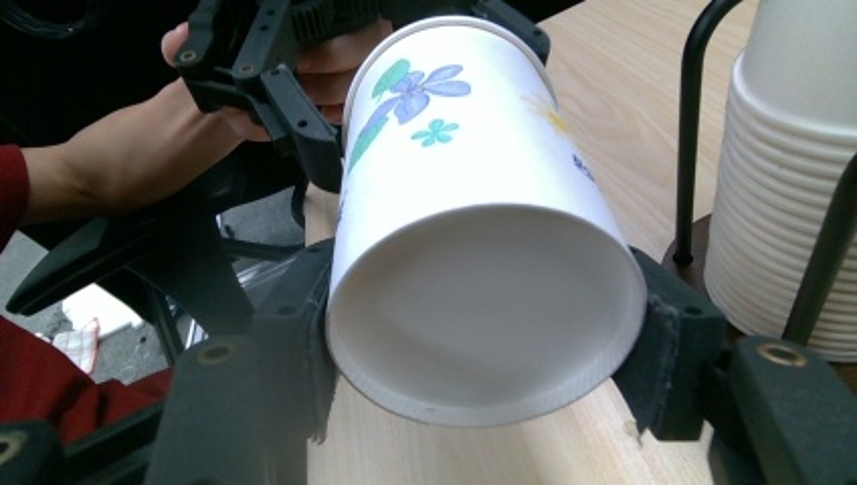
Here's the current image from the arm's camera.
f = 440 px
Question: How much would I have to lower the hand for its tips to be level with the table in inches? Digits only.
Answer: 4.6

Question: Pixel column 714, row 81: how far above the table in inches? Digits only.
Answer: 0.0

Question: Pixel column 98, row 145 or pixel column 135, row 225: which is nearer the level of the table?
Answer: pixel column 135, row 225

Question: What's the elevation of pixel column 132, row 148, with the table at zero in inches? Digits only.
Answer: 3.9

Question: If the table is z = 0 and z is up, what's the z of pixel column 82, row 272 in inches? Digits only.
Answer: 0.6

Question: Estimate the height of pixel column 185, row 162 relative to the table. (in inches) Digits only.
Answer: 3.0

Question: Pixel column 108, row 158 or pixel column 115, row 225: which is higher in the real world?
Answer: pixel column 108, row 158

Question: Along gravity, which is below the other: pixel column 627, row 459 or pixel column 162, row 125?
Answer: pixel column 627, row 459

